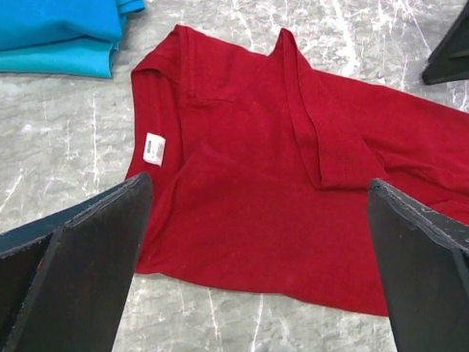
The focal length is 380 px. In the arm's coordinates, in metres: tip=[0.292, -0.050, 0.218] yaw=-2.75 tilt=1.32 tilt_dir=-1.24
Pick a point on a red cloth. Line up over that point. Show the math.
Red cloth: pixel (277, 146)
Where the gripper would land: (214, 255)
Offset right in the image ~ 0.055 m
Offset up in the image ~ 0.108 m
Image right, in the arm's axes = (cos(yaw), sin(yaw)) = (cos(-2.75), sin(-2.75)) = (-0.924, -0.382)
Image up, in the arm's axes = (-sin(yaw), cos(yaw)) = (0.382, -0.924)
Move = offset right * image right + offset up * image up = 0.055 * (-0.924, -0.382) + 0.108 * (0.382, -0.924) = (-0.010, -0.121) m
Target = tip + move = (0.292, -0.050) + (-0.010, -0.121) = (0.282, -0.171) m
Length of the move = sqrt((-0.010)**2 + (-0.121)**2) = 0.121 m
Lined up before moving (within 0.02 m)? 0.121 >= 0.02, so no
